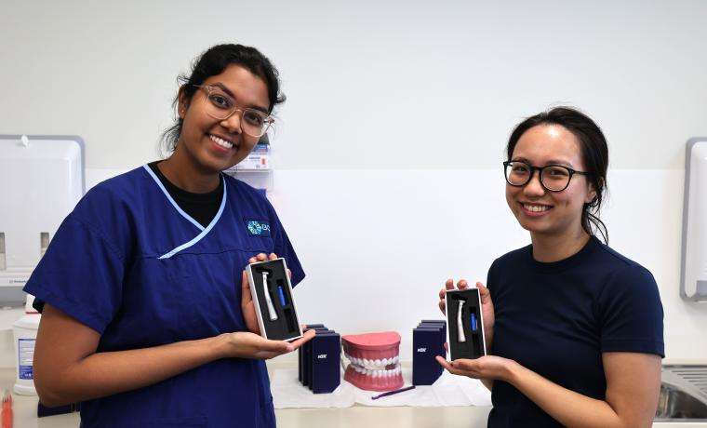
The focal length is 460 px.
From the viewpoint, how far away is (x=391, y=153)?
206cm

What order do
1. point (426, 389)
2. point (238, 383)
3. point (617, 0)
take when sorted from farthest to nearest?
1. point (617, 0)
2. point (426, 389)
3. point (238, 383)

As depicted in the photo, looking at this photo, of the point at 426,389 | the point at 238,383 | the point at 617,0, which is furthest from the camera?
the point at 617,0

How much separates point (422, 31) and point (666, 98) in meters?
1.17

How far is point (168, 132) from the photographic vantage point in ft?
4.00

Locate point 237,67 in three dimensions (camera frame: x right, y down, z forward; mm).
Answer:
(-257, -325, 1017)

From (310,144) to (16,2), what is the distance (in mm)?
1339

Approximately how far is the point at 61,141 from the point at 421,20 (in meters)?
1.62

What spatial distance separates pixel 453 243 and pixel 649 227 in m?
0.91

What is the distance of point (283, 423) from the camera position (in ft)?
5.14

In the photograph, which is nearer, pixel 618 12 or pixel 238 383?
pixel 238 383

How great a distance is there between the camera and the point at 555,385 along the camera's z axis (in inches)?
38.1

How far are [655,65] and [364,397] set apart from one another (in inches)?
76.7

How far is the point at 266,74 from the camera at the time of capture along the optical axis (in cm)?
105

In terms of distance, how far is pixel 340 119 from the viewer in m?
2.04

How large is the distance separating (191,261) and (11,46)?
1.62 metres

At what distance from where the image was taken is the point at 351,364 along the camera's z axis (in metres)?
1.81

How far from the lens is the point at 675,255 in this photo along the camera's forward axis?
2109mm

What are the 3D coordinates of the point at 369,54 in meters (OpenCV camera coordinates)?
(0.07, -0.71, 2.03)

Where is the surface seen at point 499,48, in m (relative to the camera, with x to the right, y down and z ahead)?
(0.66, -0.74, 2.06)

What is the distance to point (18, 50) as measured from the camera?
1.91m

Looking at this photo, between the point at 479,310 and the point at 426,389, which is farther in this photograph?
the point at 426,389
